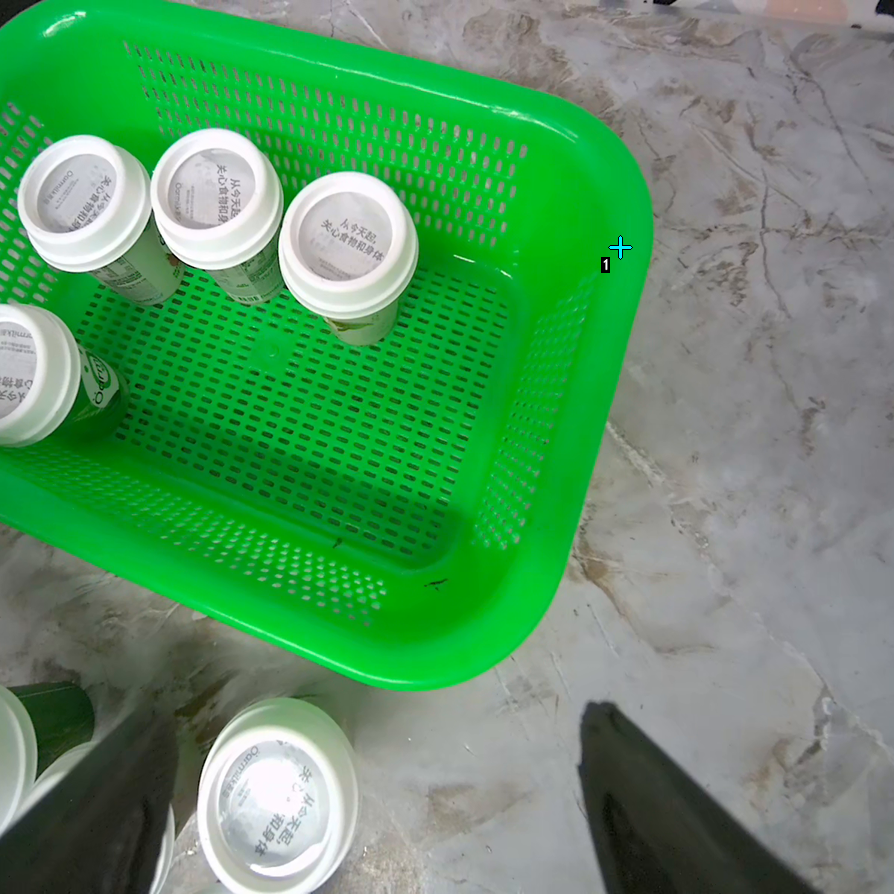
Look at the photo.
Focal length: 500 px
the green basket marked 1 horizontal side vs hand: right
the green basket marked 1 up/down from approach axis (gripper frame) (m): up: 0.06
